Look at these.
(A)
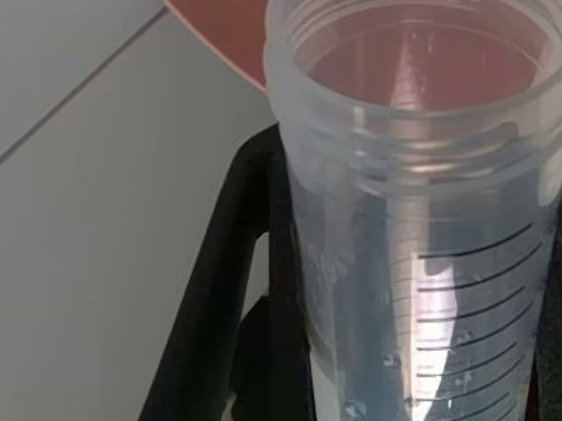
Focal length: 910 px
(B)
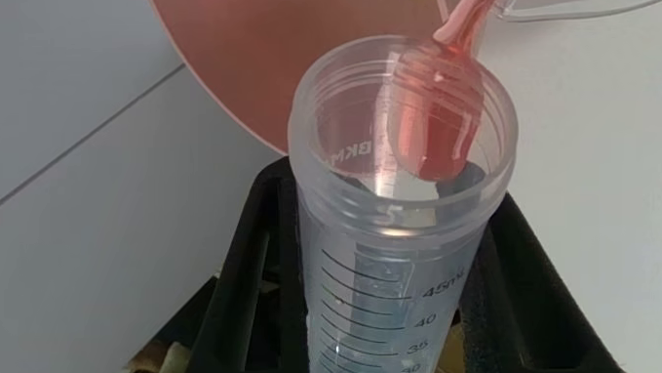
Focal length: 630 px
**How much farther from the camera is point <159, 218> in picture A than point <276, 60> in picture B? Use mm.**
259 mm

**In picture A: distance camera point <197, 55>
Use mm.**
495 mm

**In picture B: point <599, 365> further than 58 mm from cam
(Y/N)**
Y

